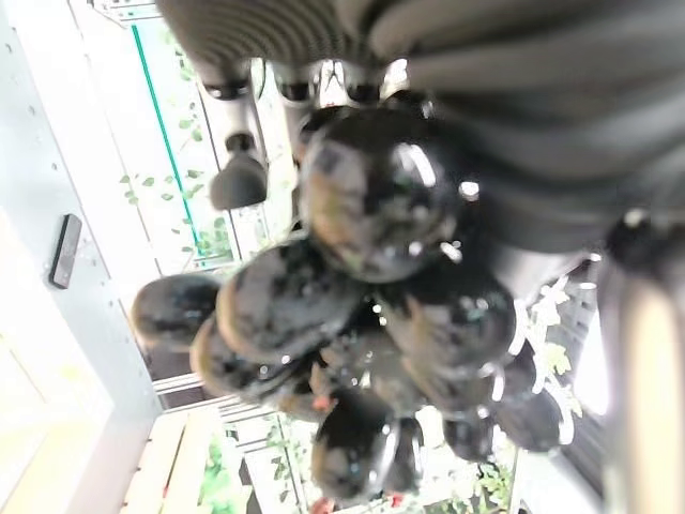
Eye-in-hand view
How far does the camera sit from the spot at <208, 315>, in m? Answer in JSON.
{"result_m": 0.091}
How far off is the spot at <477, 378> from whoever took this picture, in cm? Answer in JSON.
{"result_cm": 7.0}
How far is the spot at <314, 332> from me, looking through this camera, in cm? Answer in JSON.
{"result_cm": 7.2}
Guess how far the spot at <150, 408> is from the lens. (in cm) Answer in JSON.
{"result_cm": 71.1}
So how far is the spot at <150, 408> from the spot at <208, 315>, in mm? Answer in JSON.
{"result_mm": 778}
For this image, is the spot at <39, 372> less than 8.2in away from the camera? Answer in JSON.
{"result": false}
